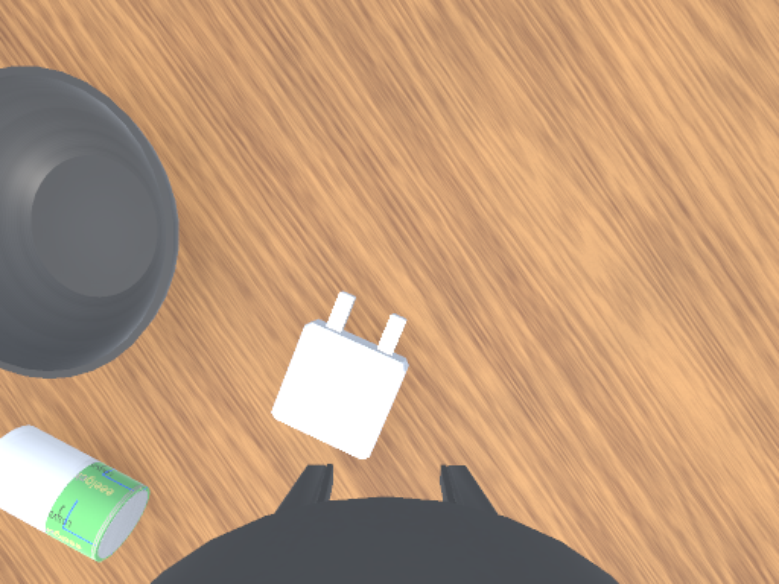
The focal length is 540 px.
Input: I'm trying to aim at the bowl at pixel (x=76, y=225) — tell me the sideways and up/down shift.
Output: 0.133m left; 0.058m up
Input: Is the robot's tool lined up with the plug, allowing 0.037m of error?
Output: yes
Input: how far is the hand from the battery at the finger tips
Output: around 0.165m
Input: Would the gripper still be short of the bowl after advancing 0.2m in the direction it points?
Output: no
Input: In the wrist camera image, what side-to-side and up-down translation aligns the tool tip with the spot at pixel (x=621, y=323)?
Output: 0.088m right; 0.022m up
